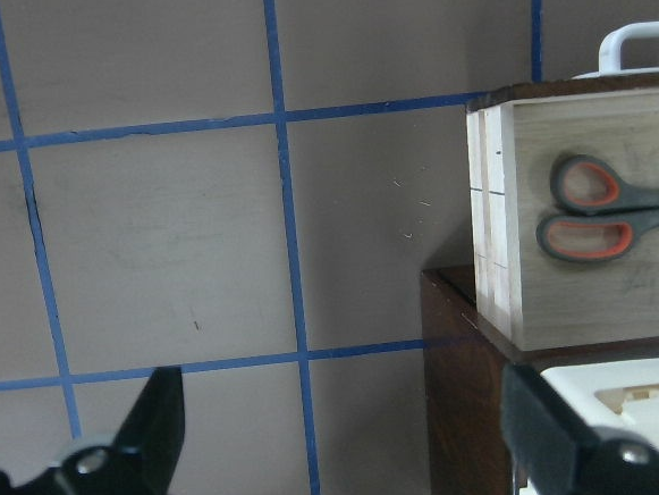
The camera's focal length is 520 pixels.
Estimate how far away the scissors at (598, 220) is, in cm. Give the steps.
Physical span: about 6.5 cm
Opposite edges: (588, 262), (612, 169)
Apparent span = sqrt((612 - 588)^2 + (262 - 169)^2) = 96 px
Distance from the camera = focal length * physical span / apparent span = 520 * 6.5 / 96 = 35.2 cm
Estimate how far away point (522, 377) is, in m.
0.137
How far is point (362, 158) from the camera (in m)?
0.504
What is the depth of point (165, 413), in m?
0.125
